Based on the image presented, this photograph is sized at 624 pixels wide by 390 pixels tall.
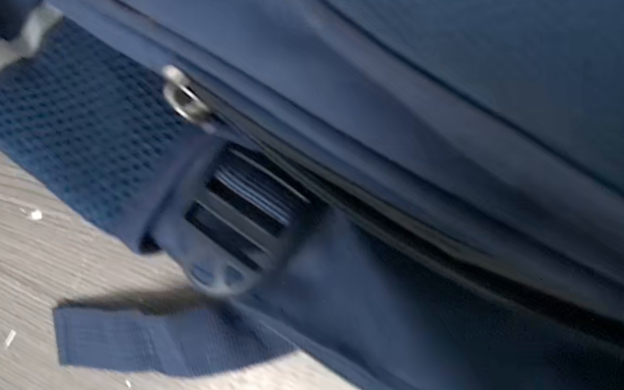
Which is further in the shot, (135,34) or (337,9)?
(135,34)

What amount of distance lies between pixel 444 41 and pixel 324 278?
0.211ft

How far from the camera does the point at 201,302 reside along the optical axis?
0.680 feet

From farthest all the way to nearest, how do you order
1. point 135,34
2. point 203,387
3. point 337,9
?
1. point 203,387
2. point 135,34
3. point 337,9

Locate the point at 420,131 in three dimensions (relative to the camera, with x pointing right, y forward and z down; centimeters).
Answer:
(2.0, 10.9, -1.2)

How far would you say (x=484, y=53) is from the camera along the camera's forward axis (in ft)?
0.331

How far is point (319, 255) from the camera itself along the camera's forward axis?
0.462 feet

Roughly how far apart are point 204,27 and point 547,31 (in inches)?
2.68

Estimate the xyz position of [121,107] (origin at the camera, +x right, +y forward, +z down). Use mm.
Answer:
(-55, 150, -24)

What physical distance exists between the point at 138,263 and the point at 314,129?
0.131 m

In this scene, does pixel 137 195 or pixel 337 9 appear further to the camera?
pixel 137 195

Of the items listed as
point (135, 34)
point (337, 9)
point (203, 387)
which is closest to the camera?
point (337, 9)

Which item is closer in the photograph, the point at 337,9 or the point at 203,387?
the point at 337,9

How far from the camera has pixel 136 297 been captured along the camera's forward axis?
21.9cm

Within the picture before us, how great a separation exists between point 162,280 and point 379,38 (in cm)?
14.5

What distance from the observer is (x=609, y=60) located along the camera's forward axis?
3.83 inches

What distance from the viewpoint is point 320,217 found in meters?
0.139

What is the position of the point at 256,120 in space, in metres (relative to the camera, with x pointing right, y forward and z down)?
(-0.013, 0.119, -0.016)

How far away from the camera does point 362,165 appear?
0.112 meters

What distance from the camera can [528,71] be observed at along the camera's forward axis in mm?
100

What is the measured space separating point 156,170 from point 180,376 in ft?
0.305

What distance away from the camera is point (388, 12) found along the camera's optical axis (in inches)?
4.02
